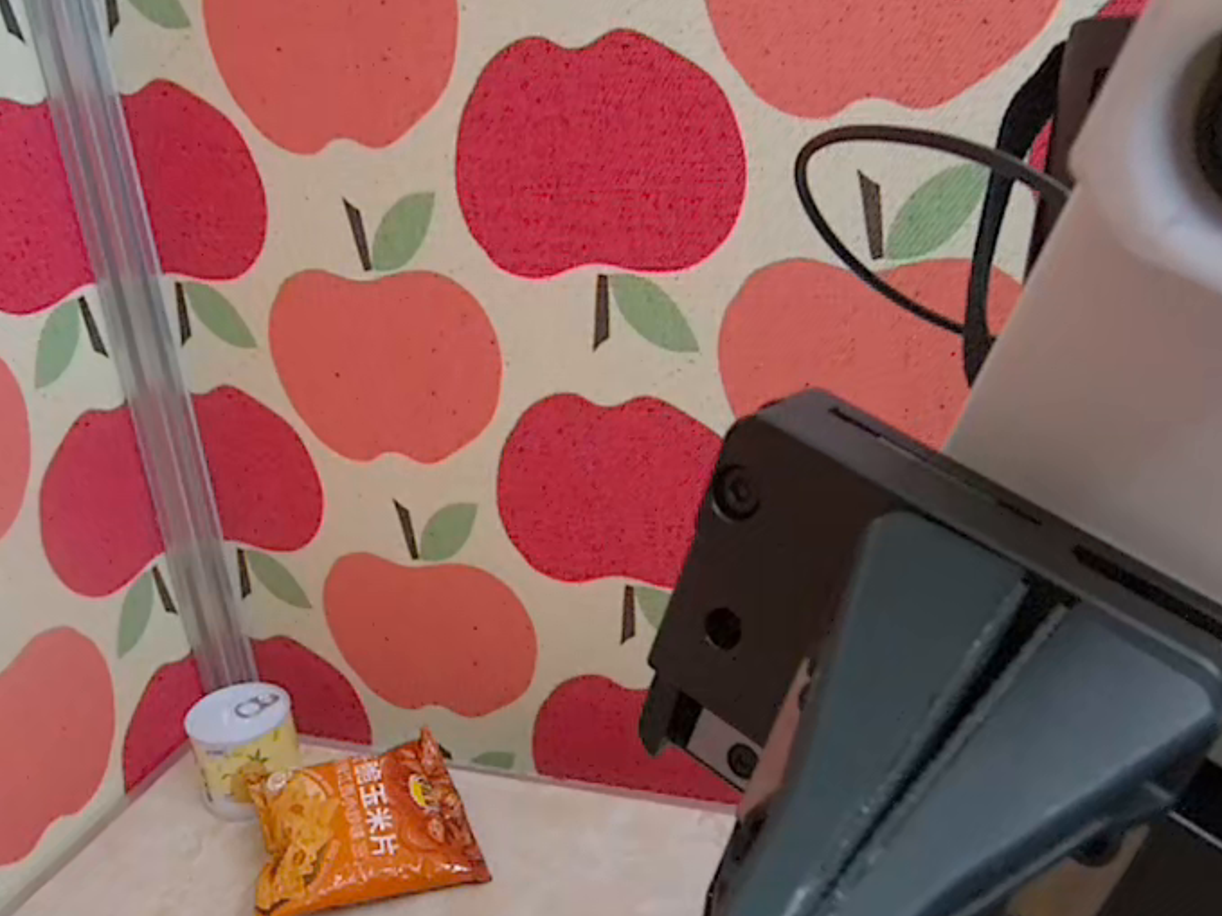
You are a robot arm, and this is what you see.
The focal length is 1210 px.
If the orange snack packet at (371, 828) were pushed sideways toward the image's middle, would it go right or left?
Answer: right
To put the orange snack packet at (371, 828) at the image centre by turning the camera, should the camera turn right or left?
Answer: left
